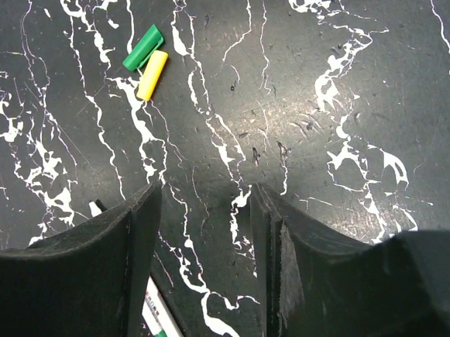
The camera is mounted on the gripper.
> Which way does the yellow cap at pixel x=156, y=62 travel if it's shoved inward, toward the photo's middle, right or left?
Right.
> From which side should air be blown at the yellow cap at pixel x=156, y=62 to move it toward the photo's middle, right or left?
Left.
